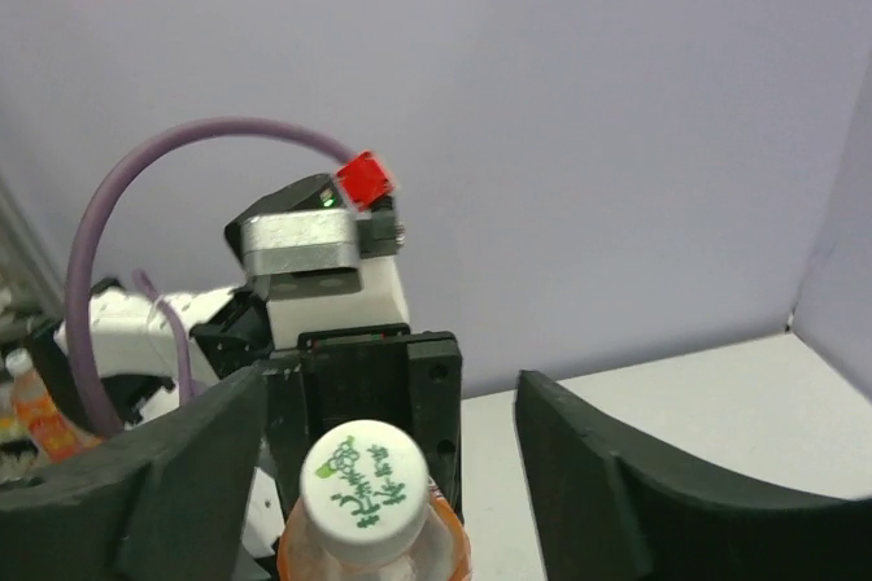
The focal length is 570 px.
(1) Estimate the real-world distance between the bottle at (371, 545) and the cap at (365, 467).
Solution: around 17 mm
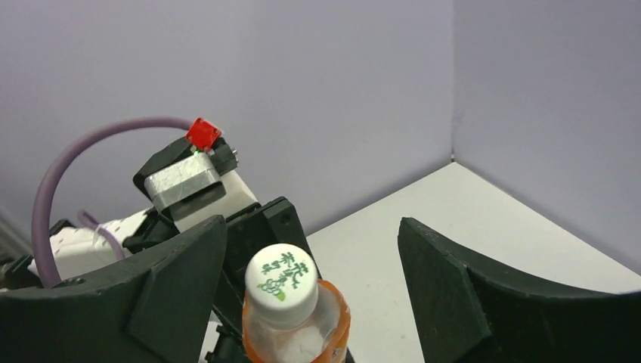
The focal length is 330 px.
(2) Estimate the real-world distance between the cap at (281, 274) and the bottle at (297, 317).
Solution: around 18 mm
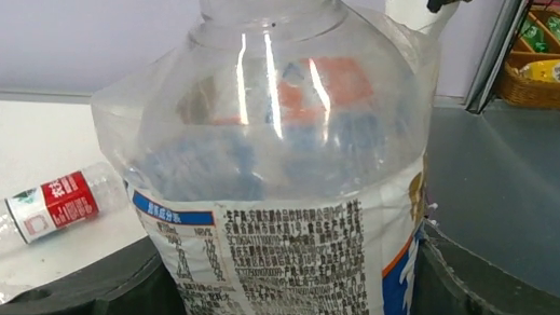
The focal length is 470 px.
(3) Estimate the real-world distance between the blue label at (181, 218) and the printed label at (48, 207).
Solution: around 590 mm
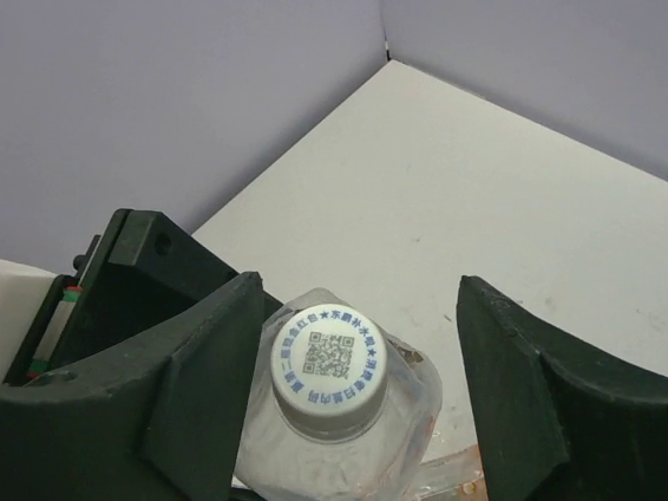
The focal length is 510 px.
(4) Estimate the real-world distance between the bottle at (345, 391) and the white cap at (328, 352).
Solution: around 11 mm
